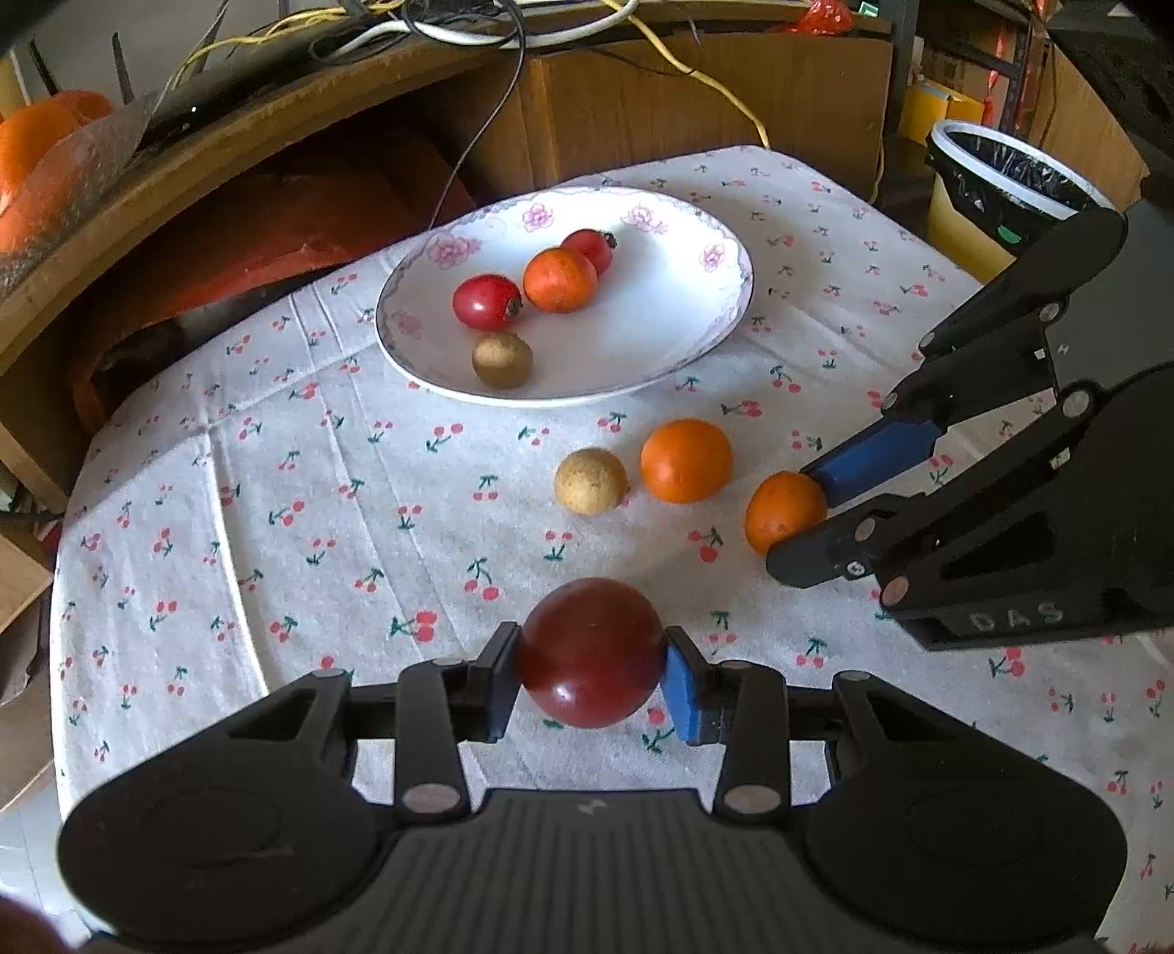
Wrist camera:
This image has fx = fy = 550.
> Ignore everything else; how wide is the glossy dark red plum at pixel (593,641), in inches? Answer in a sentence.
A grasp on the glossy dark red plum at pixel (593,641) requires a jaw opening of about 1.6 inches.
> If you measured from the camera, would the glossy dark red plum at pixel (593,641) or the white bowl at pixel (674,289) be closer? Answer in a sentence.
From the camera's viewpoint, the closer of the glossy dark red plum at pixel (593,641) and the white bowl at pixel (674,289) is the glossy dark red plum.
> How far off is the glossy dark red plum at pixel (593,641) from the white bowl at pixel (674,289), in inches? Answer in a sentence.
The distance from the white bowl at pixel (674,289) to the glossy dark red plum at pixel (593,641) is 7.9 inches.
